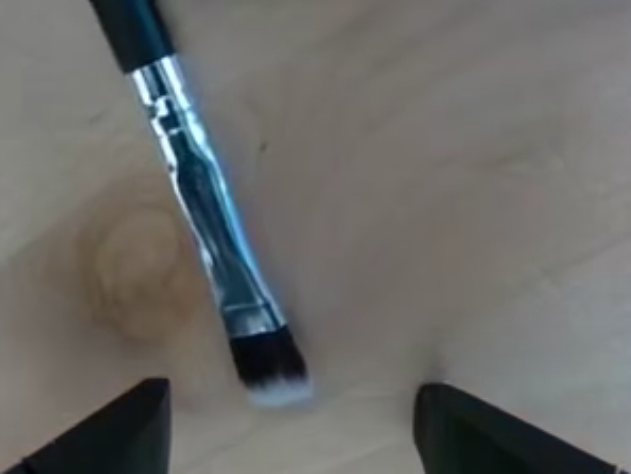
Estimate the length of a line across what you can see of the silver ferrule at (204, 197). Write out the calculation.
Actual size ~ 4.0 cm
Opposite edges: (151, 65), (258, 331)
Size in the image = sqrt((258 - 151)**2 + (331 - 65)**2) = 287 px
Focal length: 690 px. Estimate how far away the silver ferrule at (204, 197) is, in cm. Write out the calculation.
Depth = focal length * actual size / size in the image = 690 * 4.0 / 287 = 9.6 cm
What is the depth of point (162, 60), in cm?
8.8
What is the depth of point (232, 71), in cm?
9.0
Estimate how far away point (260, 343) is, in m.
0.101
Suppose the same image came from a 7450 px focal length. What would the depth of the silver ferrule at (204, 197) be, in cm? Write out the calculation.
Depth = focal length * actual size / size in the image = 7450 * 4.0 / 287 = 103.8 cm
